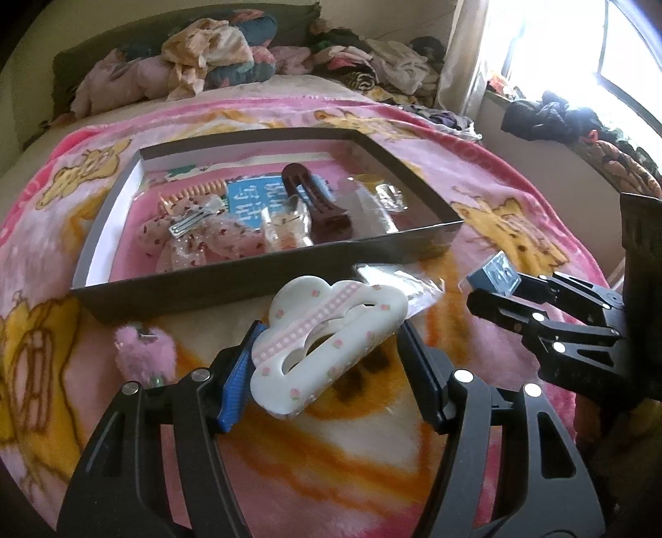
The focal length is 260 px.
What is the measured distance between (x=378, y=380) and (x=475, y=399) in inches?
3.23

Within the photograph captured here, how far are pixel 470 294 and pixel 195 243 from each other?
0.184 meters

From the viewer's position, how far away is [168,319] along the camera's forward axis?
0.136 metres

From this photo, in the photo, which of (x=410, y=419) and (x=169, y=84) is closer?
(x=410, y=419)

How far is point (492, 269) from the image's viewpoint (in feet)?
0.461

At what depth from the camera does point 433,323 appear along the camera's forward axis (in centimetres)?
16.9

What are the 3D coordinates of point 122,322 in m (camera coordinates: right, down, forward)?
(-0.138, 0.039, 0.124)

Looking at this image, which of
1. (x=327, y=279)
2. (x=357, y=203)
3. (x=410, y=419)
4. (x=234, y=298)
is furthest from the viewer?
(x=357, y=203)

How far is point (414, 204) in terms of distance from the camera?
0.247 m

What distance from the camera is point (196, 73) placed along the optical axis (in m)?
0.710

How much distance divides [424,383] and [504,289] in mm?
102

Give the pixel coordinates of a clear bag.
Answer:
(408, 286)

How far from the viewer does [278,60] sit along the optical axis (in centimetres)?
114.0

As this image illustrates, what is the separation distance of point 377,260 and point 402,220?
78mm

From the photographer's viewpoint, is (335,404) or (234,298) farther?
(234,298)

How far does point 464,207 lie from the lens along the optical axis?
279 mm

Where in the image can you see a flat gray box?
[265,286]

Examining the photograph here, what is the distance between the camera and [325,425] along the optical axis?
4.49 inches

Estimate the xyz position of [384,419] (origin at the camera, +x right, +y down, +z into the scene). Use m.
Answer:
(0.030, 0.087, 0.121)

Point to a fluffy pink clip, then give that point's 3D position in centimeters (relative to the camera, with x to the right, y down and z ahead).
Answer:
(143, 358), at (-9.1, 4.6, 9.3)
